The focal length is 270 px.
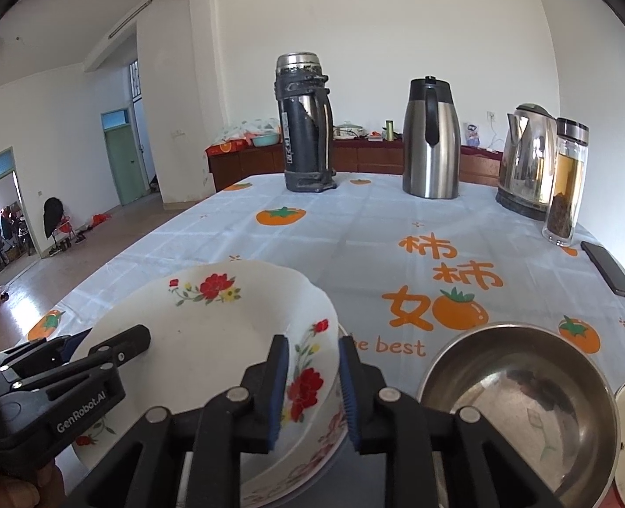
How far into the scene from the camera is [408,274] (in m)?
0.279

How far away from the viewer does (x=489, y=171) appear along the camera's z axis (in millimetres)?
1751

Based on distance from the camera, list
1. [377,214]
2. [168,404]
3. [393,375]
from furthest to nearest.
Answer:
[377,214] → [393,375] → [168,404]

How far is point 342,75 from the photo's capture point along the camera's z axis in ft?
7.115

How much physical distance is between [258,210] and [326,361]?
1.452 ft

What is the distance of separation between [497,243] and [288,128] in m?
0.467

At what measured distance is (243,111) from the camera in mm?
2687

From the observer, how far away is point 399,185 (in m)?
0.607

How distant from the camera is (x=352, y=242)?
14.02 inches

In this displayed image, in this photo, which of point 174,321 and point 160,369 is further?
point 174,321

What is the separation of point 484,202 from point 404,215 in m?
0.228

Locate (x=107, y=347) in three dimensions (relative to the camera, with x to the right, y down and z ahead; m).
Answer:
(-0.118, 0.051, 0.114)

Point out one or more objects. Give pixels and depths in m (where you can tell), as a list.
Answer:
- glass tea bottle (567, 182)
- phone (609, 270)
- steel carafe (431, 139): 0.431 m
- floral plate (212, 323): 0.178 m
- kettle (527, 161)
- black thermos (304, 126): 0.531 m

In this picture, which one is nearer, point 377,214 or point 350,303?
point 350,303

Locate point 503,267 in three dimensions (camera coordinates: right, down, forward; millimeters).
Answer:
(237, 11, 273)

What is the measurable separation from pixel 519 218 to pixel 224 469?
58.0 cm

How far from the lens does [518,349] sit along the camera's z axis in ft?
0.365

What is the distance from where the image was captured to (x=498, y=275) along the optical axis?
0.258m
